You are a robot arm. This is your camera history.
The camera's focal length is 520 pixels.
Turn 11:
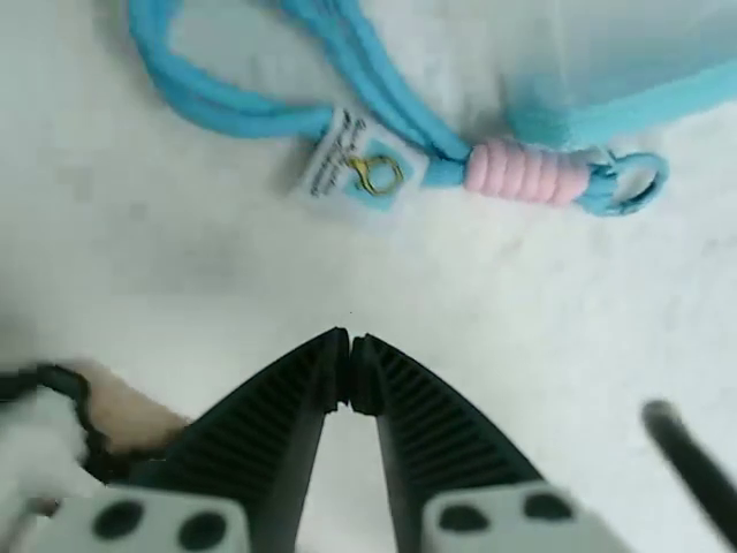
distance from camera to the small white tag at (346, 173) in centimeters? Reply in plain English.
The small white tag at (346, 173) sits 15.7 centimeters from the camera.
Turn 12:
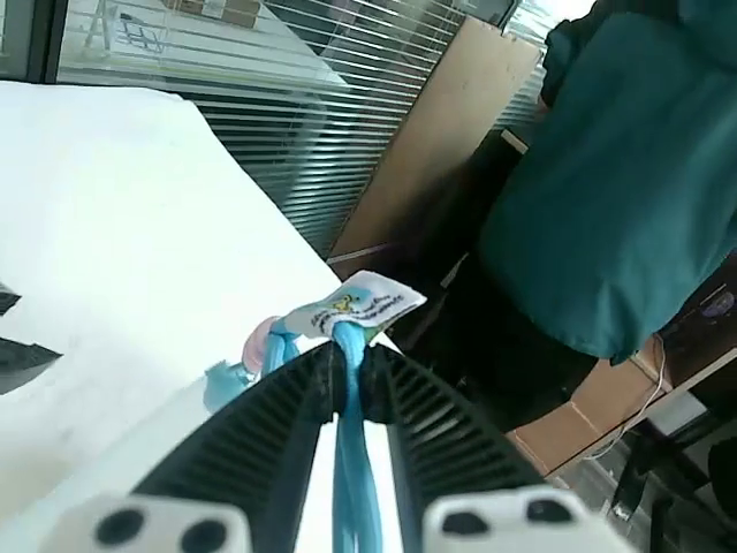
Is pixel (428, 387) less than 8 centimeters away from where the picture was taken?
nope
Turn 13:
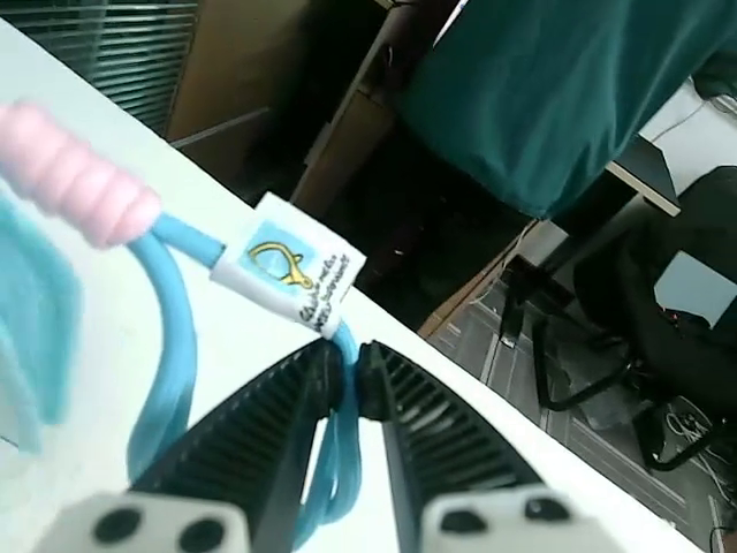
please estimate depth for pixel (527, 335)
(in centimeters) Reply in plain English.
Along the camera's viewing axis, pixel (527, 335) is 206.4 centimeters out.
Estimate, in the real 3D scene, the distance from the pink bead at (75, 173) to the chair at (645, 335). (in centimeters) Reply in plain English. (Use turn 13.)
The chair at (645, 335) lies at a distance from the pink bead at (75, 173) of about 177.3 centimeters.
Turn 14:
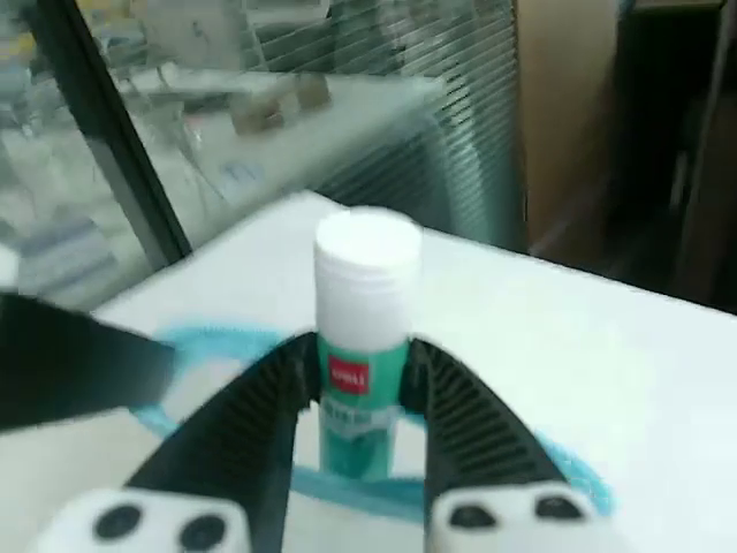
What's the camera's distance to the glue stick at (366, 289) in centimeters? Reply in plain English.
Looking through the camera, the glue stick at (366, 289) is about 11.7 centimeters away.
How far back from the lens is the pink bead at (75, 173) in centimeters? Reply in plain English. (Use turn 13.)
Relative to the camera, the pink bead at (75, 173) sits at a depth of 12.5 centimeters.
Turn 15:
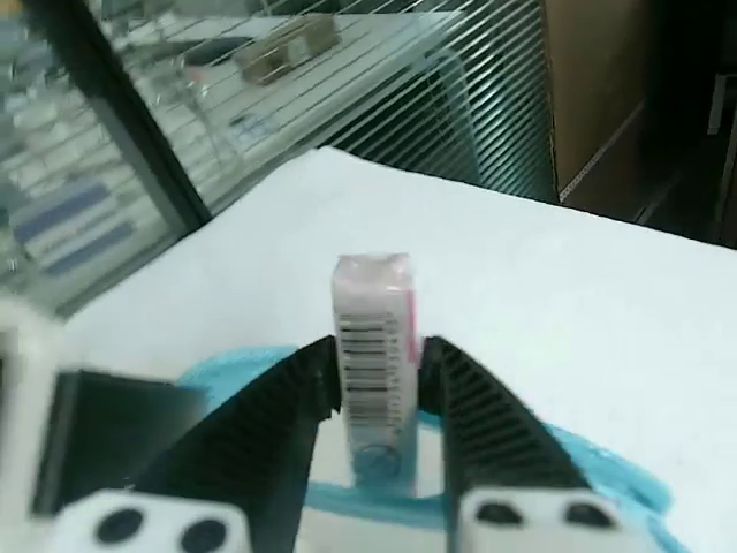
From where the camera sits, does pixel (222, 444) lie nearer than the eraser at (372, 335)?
yep
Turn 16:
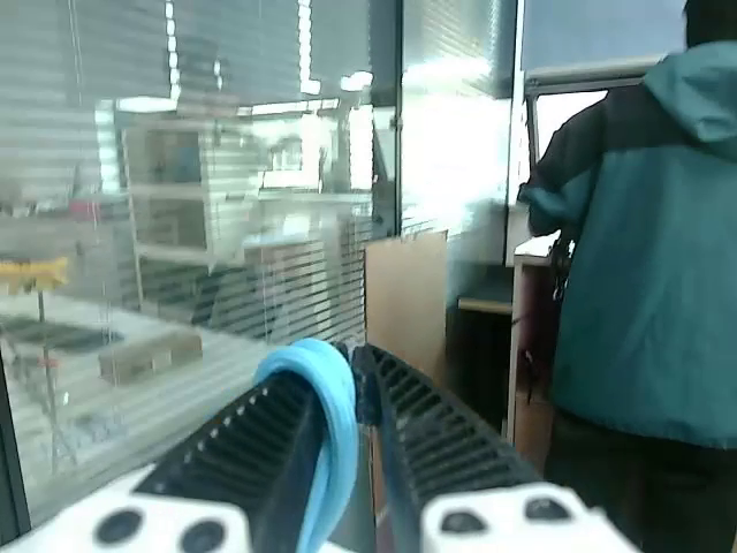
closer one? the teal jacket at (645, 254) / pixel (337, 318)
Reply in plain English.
Between the teal jacket at (645, 254) and pixel (337, 318), the one more in the foreground is the teal jacket at (645, 254).
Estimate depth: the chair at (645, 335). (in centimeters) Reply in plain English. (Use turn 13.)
Relative to the camera, the chair at (645, 335) sits at a depth of 163.4 centimeters.
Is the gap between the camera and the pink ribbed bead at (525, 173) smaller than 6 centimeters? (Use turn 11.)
nope
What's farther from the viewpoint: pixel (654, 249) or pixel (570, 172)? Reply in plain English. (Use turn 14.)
As for pixel (654, 249) and pixel (570, 172), the farther away is pixel (654, 249).
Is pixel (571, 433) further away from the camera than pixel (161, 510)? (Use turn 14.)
yep
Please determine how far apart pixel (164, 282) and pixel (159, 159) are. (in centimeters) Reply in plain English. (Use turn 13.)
distance from pixel (164, 282) to pixel (159, 159) is roughly 36.4 centimeters
